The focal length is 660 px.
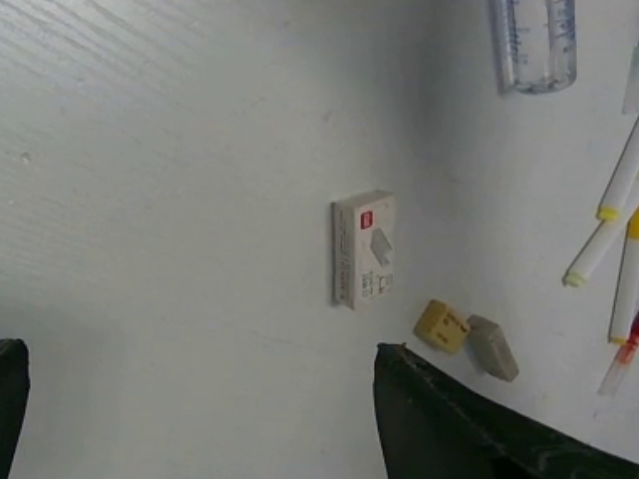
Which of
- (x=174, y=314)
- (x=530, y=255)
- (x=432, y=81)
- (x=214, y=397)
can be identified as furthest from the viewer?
(x=530, y=255)

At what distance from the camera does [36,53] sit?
0.737ft

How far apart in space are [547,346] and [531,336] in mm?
27

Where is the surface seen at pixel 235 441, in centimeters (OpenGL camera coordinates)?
(-4.4, -10.5, -33.6)

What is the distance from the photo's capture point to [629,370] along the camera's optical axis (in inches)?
24.60

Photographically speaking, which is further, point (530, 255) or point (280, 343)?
point (530, 255)

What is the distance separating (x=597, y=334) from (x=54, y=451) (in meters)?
0.449

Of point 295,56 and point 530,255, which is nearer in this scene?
point 295,56

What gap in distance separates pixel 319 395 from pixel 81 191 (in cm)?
18.5

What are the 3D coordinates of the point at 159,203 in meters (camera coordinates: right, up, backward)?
(-0.067, 0.015, -0.272)

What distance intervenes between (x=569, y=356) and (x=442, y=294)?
18.6 cm

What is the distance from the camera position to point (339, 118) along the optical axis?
0.325 meters

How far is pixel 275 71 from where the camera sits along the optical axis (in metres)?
0.294

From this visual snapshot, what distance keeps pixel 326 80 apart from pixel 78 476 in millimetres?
213

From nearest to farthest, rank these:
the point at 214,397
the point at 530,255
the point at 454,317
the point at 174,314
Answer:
the point at 174,314 → the point at 214,397 → the point at 454,317 → the point at 530,255

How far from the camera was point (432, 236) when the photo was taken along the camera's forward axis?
393 mm

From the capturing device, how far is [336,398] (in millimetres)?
378

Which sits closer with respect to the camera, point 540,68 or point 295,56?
point 295,56

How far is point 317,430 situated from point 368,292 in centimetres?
9.0

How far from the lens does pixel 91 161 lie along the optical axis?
24.8 centimetres

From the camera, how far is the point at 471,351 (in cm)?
45.3

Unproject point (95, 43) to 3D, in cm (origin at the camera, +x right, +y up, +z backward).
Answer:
(-8.2, 7.2, -23.8)

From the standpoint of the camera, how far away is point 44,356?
0.255 m
